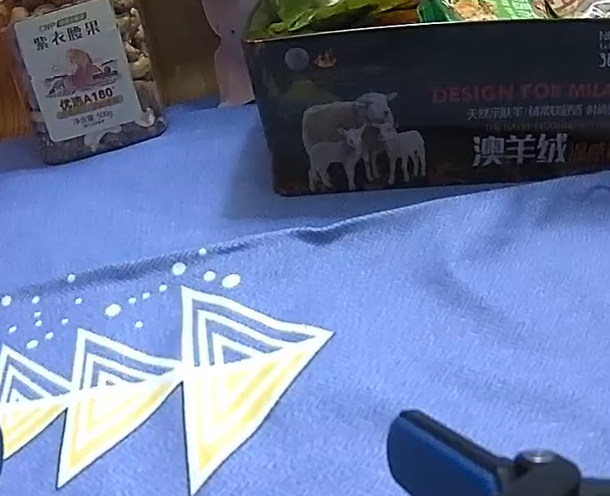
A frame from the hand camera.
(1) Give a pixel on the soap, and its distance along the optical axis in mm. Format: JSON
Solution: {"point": null, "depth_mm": null}
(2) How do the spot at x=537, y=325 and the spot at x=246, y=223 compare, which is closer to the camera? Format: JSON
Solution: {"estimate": "spot at x=537, y=325"}
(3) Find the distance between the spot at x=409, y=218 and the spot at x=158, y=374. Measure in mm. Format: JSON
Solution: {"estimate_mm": 124}
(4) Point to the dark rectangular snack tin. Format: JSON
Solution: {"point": [452, 104]}
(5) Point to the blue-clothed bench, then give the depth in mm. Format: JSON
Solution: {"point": [560, 335], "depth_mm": 212}
